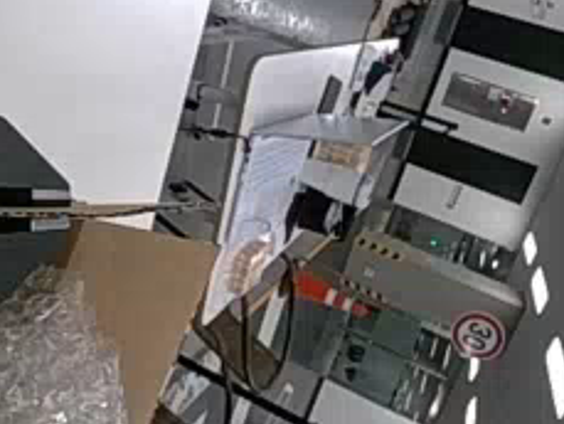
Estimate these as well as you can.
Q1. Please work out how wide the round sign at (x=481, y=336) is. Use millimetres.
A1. 460 millimetres

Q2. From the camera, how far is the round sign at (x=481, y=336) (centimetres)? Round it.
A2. 474 centimetres

